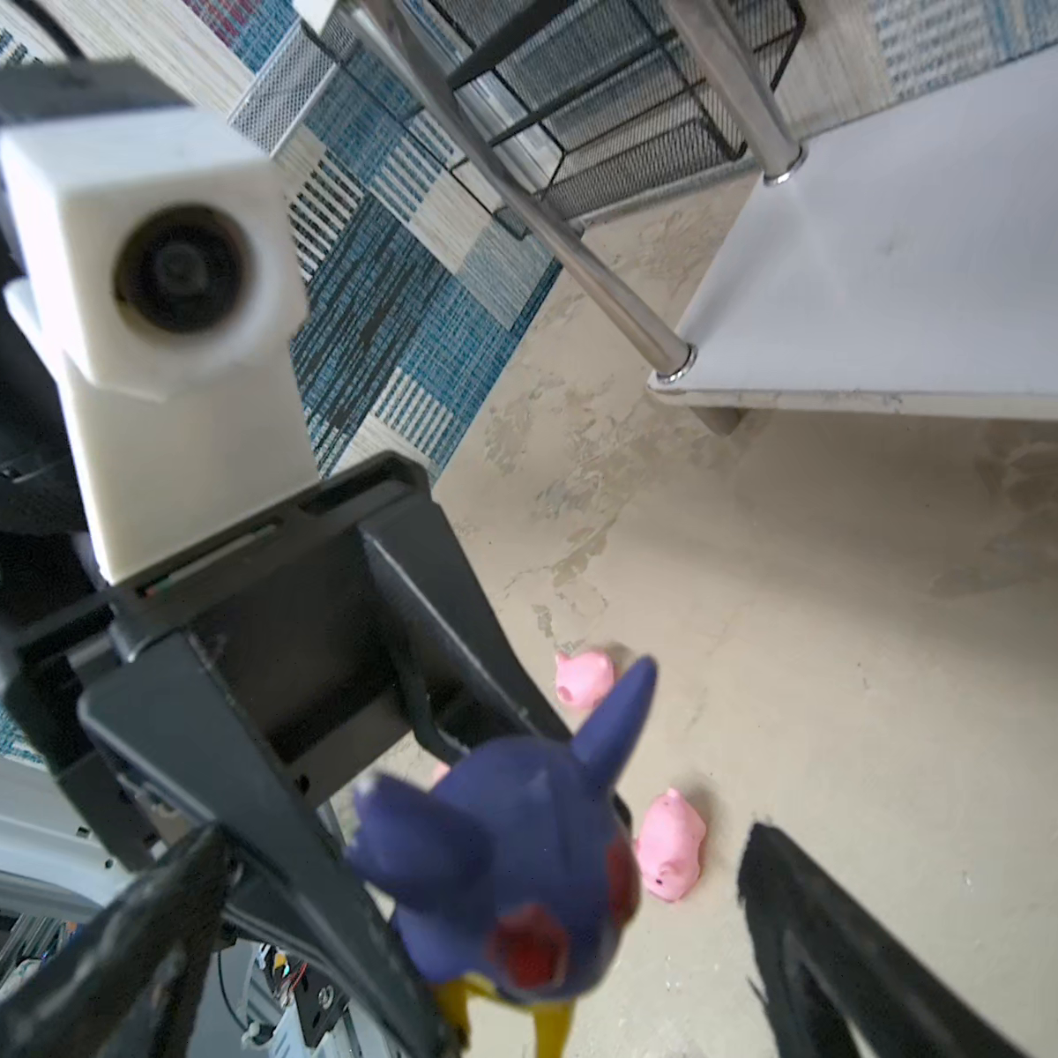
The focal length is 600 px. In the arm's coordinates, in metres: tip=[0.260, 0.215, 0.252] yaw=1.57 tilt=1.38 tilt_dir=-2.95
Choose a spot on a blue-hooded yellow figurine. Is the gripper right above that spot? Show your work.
Blue-hooded yellow figurine: pixel (503, 861)
Going straight down, the gripper lands at: (964, 1047)
Gap right in the image ~ 0.016 m, ignoring height (the point only appears left of the landing spot because of the viewpoint)
Gap up in the image ~ -0.007 m, ignoring height (the point only appears above the landing spot because of the viewpoint)
Image right, in the arm's axes = (cos(yaw), sin(yaw)) = (cos(1.57), sin(1.57)) = (0.001, 1.000)
Image up, in the arm's axes = (-sin(yaw), cos(yaw)) = (-1.000, 0.001)
Move = gap right * image right + gap up * image up = 0.016 * (0.001, 1.000) + (-0.007) * (-1.000, 0.001) = (0.007, 0.016) m
Goal = tip + move = (0.260, 0.215) + (0.007, 0.016) = (0.267, 0.231) m
Distance to move = sqrt(0.007**2 + 0.016**2) = 0.017 m
Lined up (within 0.02 m)? 0.017 < 0.02, so yes
